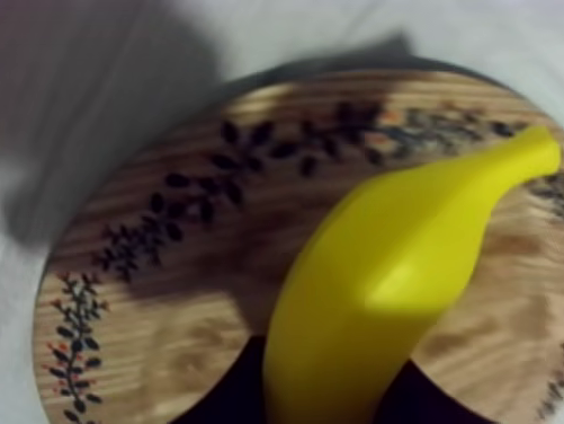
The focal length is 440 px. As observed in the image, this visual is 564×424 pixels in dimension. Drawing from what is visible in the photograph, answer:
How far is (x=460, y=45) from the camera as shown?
0.423ft

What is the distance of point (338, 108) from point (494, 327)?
0.13 metres

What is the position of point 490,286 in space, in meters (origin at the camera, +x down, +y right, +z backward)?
(0.033, 0.090, -0.172)

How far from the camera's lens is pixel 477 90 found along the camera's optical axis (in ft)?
0.44

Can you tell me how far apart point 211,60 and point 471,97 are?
0.09 meters

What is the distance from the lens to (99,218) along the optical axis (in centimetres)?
13.5

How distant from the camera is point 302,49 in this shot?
12.4cm

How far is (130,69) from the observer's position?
118 mm

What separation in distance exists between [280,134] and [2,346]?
14.4 cm

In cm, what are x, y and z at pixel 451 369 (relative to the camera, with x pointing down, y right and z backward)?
(7.7, 8.2, -19.2)

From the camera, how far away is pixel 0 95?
0.11 m

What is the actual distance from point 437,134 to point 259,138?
0.06 metres

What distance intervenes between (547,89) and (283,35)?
0.10 meters

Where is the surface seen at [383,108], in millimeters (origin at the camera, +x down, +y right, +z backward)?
(-33, 32, -133)

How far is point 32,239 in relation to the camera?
13.5 centimetres

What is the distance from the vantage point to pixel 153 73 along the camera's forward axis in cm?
12.0

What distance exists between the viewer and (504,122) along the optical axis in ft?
0.45

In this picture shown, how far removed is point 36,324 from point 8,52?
0.10 metres
